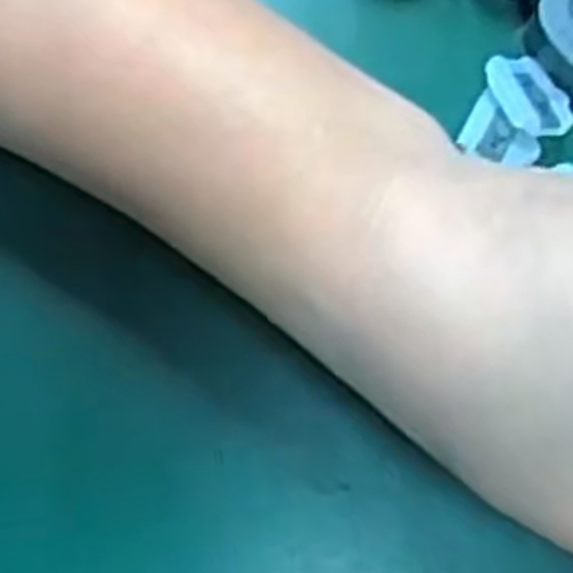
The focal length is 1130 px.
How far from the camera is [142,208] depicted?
8.19 inches

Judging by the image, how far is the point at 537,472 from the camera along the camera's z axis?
0.19m

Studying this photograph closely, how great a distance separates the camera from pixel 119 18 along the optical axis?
0.655ft

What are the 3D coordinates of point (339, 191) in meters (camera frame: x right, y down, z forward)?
(0.009, -0.017, 0.199)

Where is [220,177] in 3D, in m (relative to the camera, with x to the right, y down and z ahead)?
(-0.012, -0.019, 0.197)

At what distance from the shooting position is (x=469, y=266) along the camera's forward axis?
0.19 metres

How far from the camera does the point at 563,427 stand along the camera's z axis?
18.1 cm

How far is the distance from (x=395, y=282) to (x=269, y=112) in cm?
3.7

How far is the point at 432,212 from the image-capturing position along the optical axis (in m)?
0.20

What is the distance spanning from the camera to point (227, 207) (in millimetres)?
199

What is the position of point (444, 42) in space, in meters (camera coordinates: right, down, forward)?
(0.039, -0.061, 0.280)

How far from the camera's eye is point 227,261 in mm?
207

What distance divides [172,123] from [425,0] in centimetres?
10.5

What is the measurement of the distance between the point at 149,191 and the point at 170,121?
0.01 metres

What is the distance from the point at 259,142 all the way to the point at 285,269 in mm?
23

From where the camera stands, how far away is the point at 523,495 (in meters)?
0.19

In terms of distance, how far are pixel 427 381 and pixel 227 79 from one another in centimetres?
6.3

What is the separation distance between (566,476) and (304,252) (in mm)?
55
